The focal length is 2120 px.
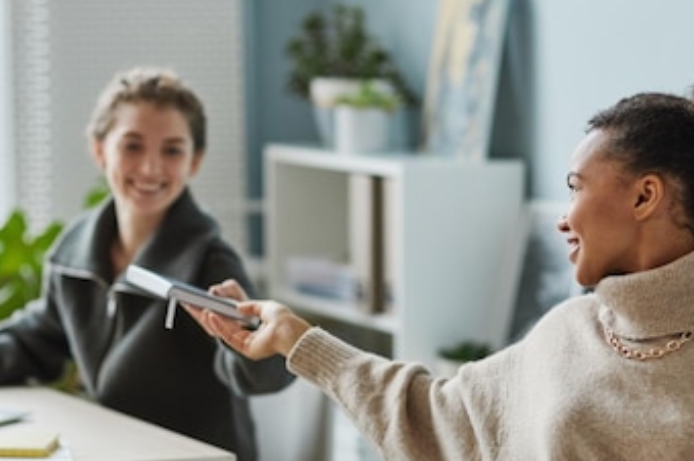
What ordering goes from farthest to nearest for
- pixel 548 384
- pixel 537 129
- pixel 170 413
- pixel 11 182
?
pixel 11 182
pixel 537 129
pixel 170 413
pixel 548 384

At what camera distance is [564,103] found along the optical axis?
4.17 metres

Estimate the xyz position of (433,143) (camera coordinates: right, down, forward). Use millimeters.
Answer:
(188, -188, 4594)

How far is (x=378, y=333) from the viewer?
190 inches

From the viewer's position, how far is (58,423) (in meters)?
3.27

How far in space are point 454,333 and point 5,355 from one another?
105 centimetres

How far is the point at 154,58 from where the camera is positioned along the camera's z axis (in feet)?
16.4

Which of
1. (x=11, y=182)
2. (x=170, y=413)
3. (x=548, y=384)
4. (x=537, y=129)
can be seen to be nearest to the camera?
(x=548, y=384)

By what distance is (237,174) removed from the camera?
200 inches

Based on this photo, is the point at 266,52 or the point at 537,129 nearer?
the point at 537,129

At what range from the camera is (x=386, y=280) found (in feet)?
14.7

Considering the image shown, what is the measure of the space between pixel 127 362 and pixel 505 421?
43.3 inches

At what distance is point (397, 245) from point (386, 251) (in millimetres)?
162

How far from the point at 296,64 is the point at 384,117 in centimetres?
47

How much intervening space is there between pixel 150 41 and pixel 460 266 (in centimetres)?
109

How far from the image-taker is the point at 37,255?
4.68 metres

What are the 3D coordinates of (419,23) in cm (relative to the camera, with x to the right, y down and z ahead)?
(16, -46, 475)

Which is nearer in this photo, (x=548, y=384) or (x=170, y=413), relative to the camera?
(x=548, y=384)

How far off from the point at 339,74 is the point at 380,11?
23cm

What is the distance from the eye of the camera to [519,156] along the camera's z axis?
4.37 metres

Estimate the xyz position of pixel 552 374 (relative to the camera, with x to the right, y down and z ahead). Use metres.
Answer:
(0.24, 0.17, 2.47)

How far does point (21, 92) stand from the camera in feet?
16.2

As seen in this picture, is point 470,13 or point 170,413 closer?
point 170,413
